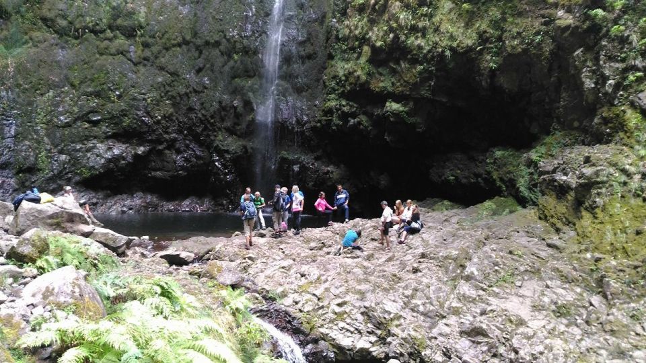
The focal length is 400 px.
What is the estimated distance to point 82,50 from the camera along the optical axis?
24609 mm

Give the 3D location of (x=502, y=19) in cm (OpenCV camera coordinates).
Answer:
(759, -688, 1708)

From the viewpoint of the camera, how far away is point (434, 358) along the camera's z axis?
7.84 m

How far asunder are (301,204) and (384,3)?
12.6 meters

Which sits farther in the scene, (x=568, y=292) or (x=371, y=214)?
(x=371, y=214)

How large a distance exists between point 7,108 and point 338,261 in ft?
72.1

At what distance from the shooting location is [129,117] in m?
24.8

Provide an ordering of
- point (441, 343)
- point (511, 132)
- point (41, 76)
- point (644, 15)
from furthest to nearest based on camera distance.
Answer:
point (41, 76) → point (511, 132) → point (644, 15) → point (441, 343)

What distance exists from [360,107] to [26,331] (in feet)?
68.0

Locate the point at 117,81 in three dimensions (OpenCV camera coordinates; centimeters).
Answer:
(-1264, -614, 2481)

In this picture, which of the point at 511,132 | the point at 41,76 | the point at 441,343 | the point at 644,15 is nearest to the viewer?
the point at 441,343

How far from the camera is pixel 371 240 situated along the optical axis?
13.7 meters

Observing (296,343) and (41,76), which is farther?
(41,76)

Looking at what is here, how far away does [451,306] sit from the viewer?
8930mm

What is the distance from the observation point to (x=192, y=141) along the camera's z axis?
2669 centimetres

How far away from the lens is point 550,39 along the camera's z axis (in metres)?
15.4

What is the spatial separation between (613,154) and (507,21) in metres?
8.34

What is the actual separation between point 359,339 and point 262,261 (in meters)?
4.00

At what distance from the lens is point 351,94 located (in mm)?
23578

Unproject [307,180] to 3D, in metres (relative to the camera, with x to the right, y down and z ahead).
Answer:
(-0.99, -0.07, 26.48)

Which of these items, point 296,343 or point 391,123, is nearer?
point 296,343

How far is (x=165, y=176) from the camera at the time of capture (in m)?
26.1

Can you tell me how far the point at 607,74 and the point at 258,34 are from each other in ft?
70.2
